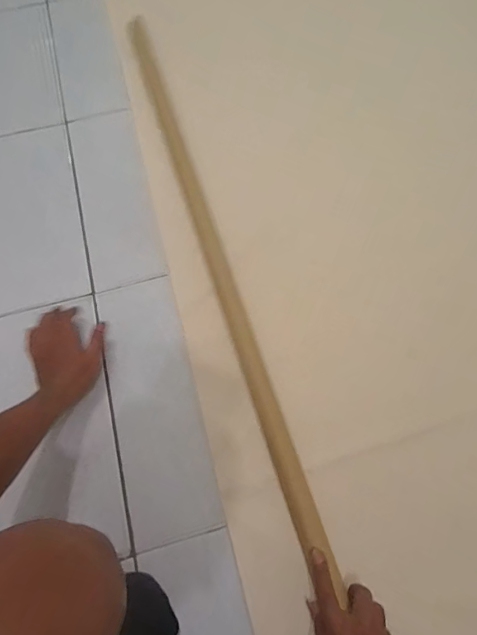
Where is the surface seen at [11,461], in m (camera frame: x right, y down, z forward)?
(-0.250, 0.158, 0.432)

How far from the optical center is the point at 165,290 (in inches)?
25.72

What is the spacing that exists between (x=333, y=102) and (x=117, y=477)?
2.912 feet

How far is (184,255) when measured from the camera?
0.662m

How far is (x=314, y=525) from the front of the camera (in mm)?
491

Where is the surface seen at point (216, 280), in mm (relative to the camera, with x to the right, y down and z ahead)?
(-36, -59, 632)

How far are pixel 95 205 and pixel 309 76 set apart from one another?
1.906ft

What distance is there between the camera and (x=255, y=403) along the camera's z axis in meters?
0.569

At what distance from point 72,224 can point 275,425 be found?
1.697ft

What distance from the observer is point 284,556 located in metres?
0.502

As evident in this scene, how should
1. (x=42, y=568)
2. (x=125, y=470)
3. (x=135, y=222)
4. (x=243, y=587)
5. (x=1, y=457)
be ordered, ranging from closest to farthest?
1. (x=42, y=568)
2. (x=1, y=457)
3. (x=243, y=587)
4. (x=125, y=470)
5. (x=135, y=222)

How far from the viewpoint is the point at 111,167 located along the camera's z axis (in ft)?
2.457

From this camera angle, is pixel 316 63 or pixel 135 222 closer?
pixel 135 222

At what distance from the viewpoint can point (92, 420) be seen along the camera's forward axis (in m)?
0.587

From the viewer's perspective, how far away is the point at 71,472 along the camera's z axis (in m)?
0.561

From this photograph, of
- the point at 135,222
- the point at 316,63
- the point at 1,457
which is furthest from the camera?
the point at 316,63

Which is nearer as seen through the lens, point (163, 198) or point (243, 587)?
point (243, 587)

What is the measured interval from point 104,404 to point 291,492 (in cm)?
30.1

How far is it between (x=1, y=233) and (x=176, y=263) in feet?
1.122

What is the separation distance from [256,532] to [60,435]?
0.312 metres

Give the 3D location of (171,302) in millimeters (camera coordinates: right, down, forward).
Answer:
(-109, -24, 642)

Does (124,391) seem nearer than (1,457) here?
No

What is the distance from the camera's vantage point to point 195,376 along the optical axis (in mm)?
585
